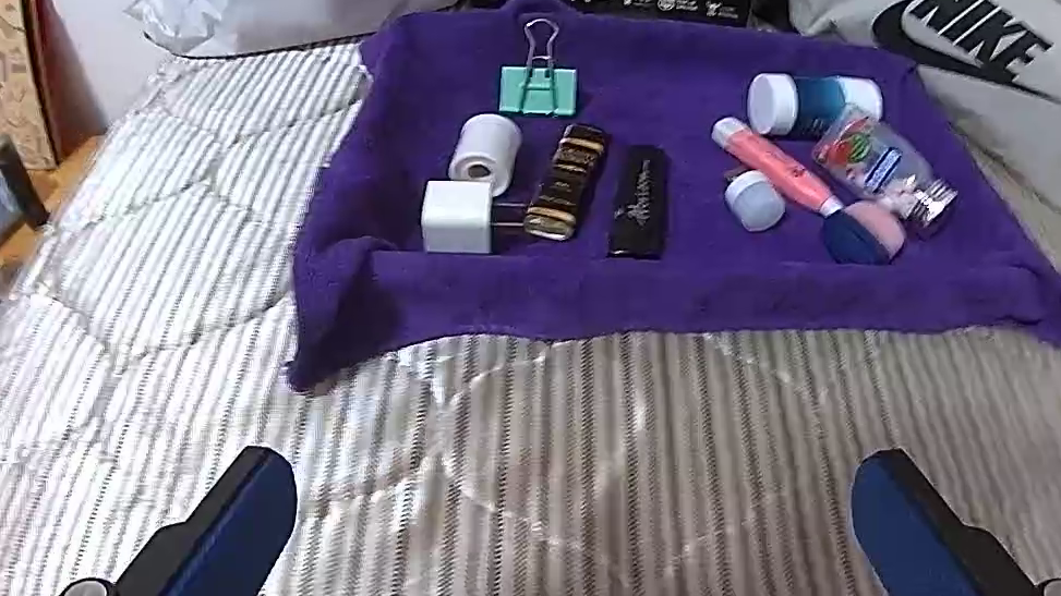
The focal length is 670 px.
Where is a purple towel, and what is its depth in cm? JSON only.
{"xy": [695, 270], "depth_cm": 25.7}
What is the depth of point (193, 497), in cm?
21.0
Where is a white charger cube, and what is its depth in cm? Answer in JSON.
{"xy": [456, 218], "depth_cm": 27.9}
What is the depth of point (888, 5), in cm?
39.4
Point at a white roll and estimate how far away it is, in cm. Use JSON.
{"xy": [486, 149], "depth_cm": 30.5}
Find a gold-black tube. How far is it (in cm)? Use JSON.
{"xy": [565, 193], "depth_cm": 31.2}
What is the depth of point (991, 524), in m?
0.220
